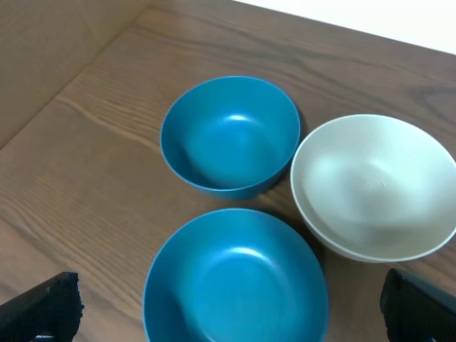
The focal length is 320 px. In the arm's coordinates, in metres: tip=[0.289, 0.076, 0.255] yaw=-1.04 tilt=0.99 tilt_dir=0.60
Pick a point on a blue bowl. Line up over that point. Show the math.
Blue bowl: at (236, 296)
Where the gripper would land: (248, 338)
Gap right in the image ≈ -0.012 m
Gap up in the image ≈ 0.042 m
Image right, in the arm's axes = (cos(yaw), sin(yaw)) = (cos(-1.04), sin(-1.04)) = (0.506, -0.862)
Image up, in the arm's axes = (-sin(yaw), cos(yaw)) = (0.862, 0.506)
Move = gap right · image right + gap up · image up = -0.012 · (0.506, -0.862) + 0.042 · (0.862, 0.506) = (0.030, 0.032) m
New position = tip + move = (0.289, 0.076) + (0.030, 0.032) = (0.319, 0.108) m
Length of the move = √(0.030² + 0.032²) = 0.044 m
Lined up already (within 0.02 m)? 0.044 ≥ 0.02, so no
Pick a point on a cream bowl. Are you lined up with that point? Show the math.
Cream bowl: at (379, 190)
Where the gripper would land: (248, 338)
Gap right in the image ≈ 0.163 m
Gap up in the image ≈ 0.161 m
Image right, in the arm's axes = (cos(yaw), sin(yaw)) = (cos(-1.04), sin(-1.04)) = (0.506, -0.862)
Image up, in the arm's axes = (-sin(yaw), cos(yaw)) = (0.862, 0.506)
Move = gap right · image right + gap up · image up = 0.163 · (0.506, -0.862) + 0.161 · (0.862, 0.506) = (0.221, -0.059) m
New position = tip + move = (0.289, 0.076) + (0.221, -0.059) = (0.510, 0.017) m
Length of the move = √(0.221² + (-0.059)²) = 0.229 m
Lined up (within 0.02 m)? 0.229 ≥ 0.02, so no
